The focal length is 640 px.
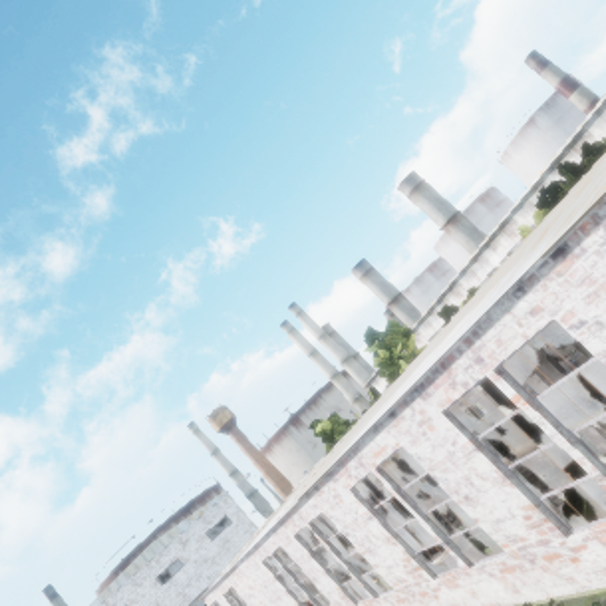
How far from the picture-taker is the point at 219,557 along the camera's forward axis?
61.8 meters

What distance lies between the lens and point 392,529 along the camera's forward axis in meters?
16.9

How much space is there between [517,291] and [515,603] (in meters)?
8.45

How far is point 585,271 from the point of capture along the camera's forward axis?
28.7ft

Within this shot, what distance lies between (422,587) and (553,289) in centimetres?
1124

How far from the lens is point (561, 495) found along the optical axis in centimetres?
1814

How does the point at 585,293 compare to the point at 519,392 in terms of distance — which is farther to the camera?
the point at 519,392

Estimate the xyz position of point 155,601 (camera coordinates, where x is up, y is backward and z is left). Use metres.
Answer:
(-28.68, -58.14, 14.14)

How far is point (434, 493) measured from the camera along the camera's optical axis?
31881mm

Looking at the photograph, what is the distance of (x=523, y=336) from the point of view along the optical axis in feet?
33.1

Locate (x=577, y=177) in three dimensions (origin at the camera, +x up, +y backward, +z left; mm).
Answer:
(4742, -26028, -10620)

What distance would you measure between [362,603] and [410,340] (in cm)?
2220

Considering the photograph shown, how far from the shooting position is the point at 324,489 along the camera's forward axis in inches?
721

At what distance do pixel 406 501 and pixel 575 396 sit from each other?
4.56 metres

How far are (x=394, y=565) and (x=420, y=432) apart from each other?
638 cm

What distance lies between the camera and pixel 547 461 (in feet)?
74.4

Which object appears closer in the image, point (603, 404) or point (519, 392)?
point (519, 392)

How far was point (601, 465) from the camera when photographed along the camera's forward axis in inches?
412

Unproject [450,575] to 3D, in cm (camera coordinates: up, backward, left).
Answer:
(-687, -1574, -364)

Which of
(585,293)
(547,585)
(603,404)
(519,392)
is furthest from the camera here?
(603,404)

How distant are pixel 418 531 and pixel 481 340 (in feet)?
75.4

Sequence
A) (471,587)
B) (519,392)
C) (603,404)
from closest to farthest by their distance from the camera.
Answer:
(519,392)
(471,587)
(603,404)
